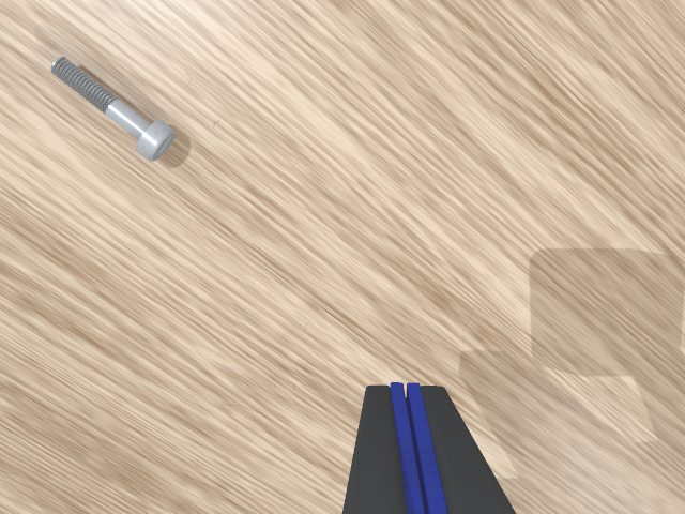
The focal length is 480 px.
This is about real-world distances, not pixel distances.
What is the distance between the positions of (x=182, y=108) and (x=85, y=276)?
0.213ft

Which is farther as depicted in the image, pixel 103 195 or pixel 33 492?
pixel 33 492

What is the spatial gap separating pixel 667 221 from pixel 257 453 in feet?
0.524

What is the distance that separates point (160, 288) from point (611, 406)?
0.162 m

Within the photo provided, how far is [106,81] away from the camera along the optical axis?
0.454ft

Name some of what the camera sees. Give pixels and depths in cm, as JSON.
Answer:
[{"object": "bolt", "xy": [117, 109], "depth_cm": 13.3}]

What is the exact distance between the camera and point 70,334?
0.537ft

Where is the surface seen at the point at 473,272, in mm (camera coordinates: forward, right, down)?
(154, 42, 5)

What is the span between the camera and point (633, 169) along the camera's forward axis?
0.144 meters

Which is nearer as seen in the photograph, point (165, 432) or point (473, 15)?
point (473, 15)

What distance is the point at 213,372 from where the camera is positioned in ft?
0.548

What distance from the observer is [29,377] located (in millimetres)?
169

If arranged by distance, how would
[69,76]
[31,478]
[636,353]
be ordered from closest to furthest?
[69,76]
[636,353]
[31,478]

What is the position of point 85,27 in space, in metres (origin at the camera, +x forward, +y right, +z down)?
(0.134, -0.072, -0.064)

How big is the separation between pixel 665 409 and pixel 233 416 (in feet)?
0.504

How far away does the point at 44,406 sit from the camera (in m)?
0.173

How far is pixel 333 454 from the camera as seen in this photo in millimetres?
177

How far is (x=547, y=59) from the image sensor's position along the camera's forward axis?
5.30 inches
